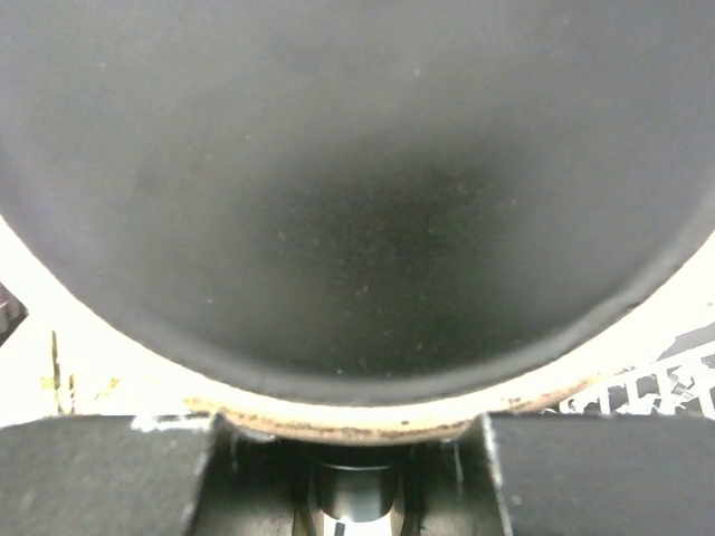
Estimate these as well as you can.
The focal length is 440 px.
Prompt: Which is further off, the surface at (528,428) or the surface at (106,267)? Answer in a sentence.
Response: Of the surface at (528,428) and the surface at (106,267), the one with the larger depth is the surface at (106,267).

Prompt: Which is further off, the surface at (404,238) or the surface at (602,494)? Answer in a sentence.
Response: Of the surface at (404,238) and the surface at (602,494), the one with the larger depth is the surface at (404,238).

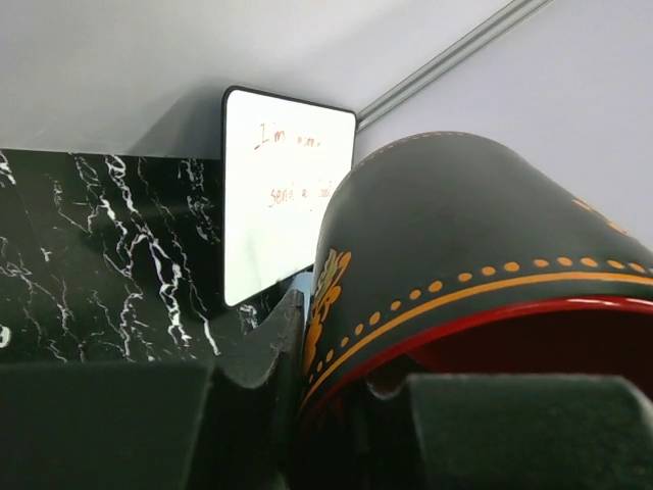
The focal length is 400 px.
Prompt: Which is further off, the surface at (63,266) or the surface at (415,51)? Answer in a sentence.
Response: Of the surface at (63,266) and the surface at (415,51), the one with the larger depth is the surface at (415,51).

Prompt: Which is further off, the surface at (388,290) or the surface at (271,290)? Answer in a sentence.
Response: Of the surface at (388,290) and the surface at (271,290), the one with the larger depth is the surface at (271,290).

